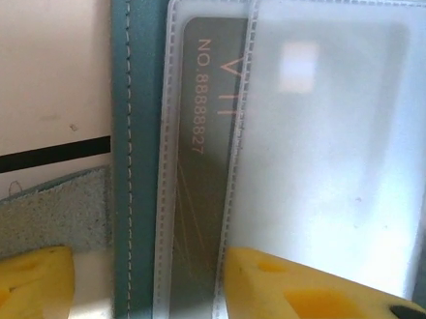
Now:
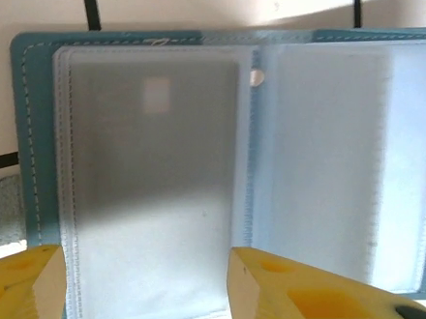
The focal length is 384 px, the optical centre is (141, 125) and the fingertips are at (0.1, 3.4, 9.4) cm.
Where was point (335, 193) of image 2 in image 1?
out of view
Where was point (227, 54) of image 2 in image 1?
[397, 12]
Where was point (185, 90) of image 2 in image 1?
[338, 62]
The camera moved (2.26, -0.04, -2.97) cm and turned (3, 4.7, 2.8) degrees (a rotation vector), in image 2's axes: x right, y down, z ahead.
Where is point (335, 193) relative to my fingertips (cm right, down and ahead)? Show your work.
Match in image 1: out of view, so can't triangulate
Estimated depth ≈ 13.7 cm
Right of the camera = (x - centre x) * depth / focal length = (335 - 141) * 13.7 / 384 = 6.9 cm
Down from the camera = (y - centre y) * depth / focal length = (193 - 125) * 13.7 / 384 = 2.4 cm
Offset = (right, down, depth) - fingertips = (6.9, 2.4, 13.7) - (0.1, 3.4, 9.4) = (6.8, -1.0, 4.3) cm
Between the fingers? no
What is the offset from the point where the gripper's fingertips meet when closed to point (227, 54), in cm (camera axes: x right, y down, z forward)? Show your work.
Match in image 1: (397, 12)
Lens distortion: small
Without the rotation = (397, 12) rotated by (-3, -4.7, -2.8) degrees = (346, 28)
Shift in x = 346 - 227 = 119 px
Pixels from centre = 346 - 141 = 205 px
Depth = (focal length * move right - pixels from centre * move ahead) / shift = (384 * 2.26 - 205 * (-2.97)) / 119 = (867.84 - (-608.85)) / 119 = 1476.69 / 119 = 12.4 cm
Right of the camera = (x - centre x) * depth / focal length = (227 - 141) * 12.4 / 384 = 2.8 cm
Down from the camera = (y - centre y) * depth / focal length = (54 - 125) * 12.4 / 384 = -2.3 cm
Offset = (right, down, depth) - fingertips = (2.8, -2.3, 12.4) - (0.1, 3.4, 9.4) = (2.7, -5.7, 3.0) cm
Between the fingers? no
